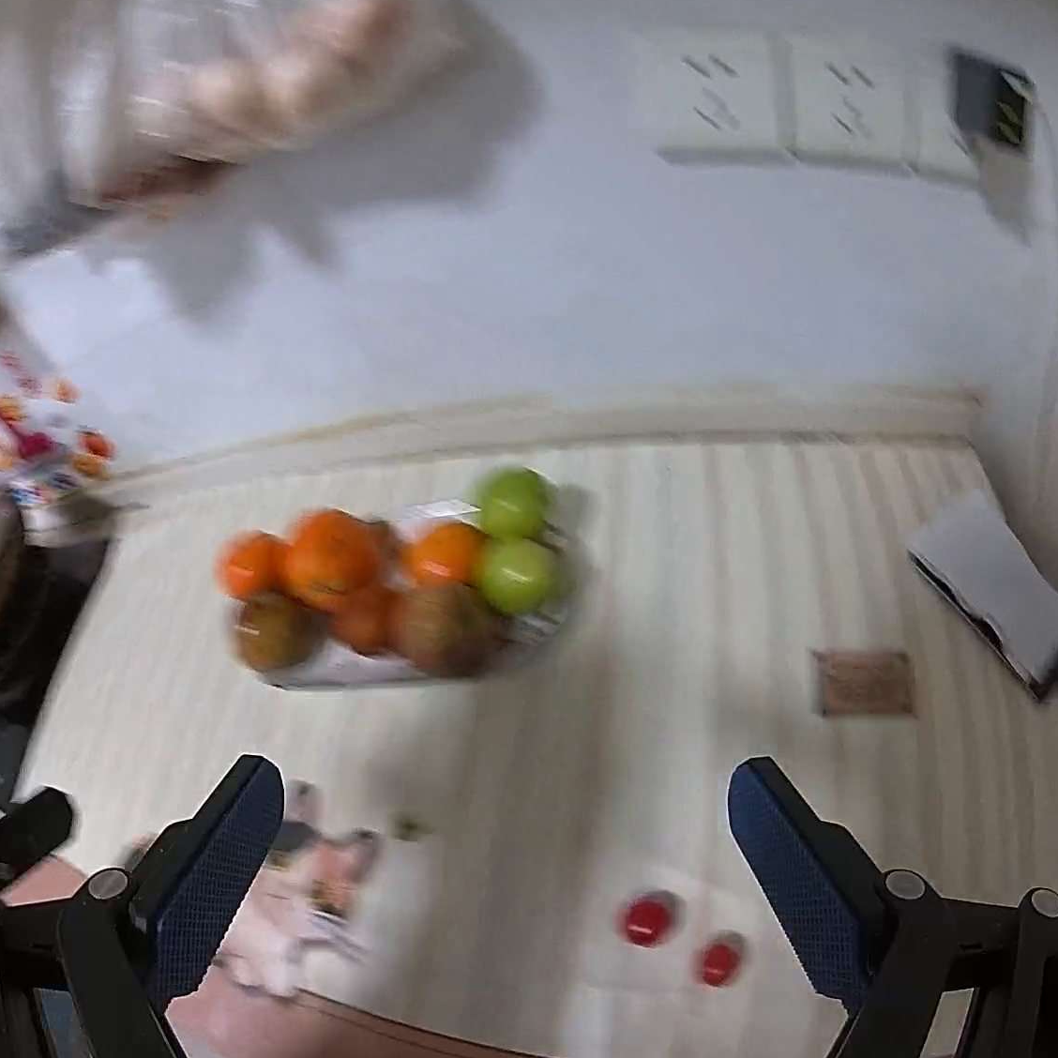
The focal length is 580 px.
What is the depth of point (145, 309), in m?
0.432
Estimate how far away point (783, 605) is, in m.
0.378
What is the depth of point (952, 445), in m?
0.404
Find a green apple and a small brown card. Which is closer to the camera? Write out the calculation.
Green apple: pixel (515, 499), depth ≈ 39.9 cm
Small brown card: pixel (859, 685), depth ≈ 33.1 cm
Compare the depths: 33.1 < 39.9
Closer to the camera: small brown card
